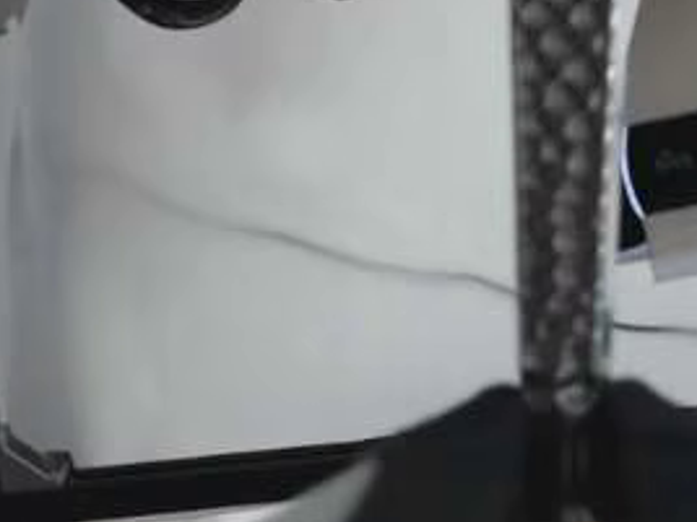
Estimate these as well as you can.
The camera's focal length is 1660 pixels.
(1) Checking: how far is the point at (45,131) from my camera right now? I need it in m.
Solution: About 0.905 m.
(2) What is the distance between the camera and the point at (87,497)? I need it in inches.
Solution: Close to 31.9 in.
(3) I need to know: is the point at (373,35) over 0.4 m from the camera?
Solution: yes
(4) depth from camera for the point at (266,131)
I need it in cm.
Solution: The point at (266,131) sits about 89.2 cm away.
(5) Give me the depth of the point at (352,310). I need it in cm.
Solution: The point at (352,310) sits about 88.9 cm away.
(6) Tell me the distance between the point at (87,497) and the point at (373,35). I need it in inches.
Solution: About 11.0 in apart.
